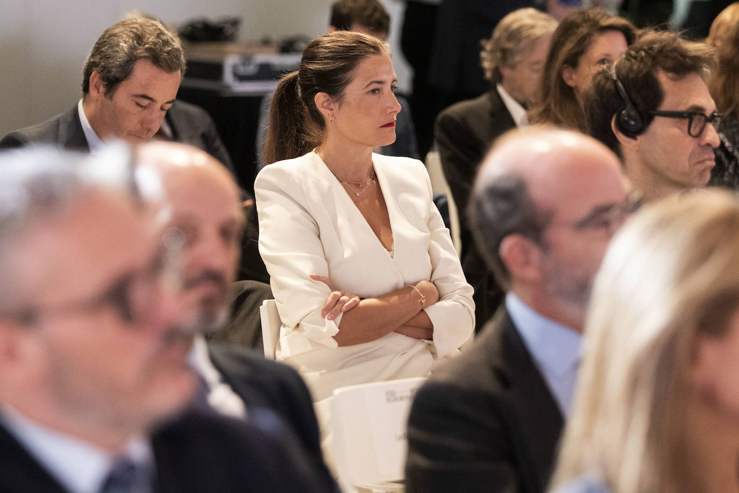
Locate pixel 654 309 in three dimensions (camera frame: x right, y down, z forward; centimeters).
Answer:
(33, 7, 198)

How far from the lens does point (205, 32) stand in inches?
397

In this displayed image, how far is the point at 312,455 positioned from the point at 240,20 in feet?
27.8

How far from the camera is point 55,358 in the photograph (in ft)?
5.69

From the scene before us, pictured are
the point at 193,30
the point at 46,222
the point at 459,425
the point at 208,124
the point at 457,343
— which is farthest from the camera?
the point at 193,30

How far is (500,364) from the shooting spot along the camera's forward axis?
2736mm

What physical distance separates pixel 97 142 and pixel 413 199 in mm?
1440

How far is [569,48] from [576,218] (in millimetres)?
4172

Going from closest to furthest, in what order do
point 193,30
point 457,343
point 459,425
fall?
1. point 459,425
2. point 457,343
3. point 193,30

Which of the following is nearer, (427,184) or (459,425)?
(459,425)

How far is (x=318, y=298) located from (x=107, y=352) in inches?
113

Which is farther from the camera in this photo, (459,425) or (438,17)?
(438,17)

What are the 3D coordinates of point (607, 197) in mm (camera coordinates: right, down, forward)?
(408, -84, 2893)

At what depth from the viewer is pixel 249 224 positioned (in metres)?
6.36

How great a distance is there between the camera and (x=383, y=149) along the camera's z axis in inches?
313

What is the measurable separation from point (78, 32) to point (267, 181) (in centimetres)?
412

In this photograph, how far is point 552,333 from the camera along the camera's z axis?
2818 millimetres

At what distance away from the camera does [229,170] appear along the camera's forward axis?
307 inches

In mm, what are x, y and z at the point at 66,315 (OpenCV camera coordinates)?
(-309, 70, 1725)

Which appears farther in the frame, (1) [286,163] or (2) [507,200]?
(1) [286,163]

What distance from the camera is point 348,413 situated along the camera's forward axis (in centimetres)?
370

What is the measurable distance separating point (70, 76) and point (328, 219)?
421cm

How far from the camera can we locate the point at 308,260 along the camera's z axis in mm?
4727
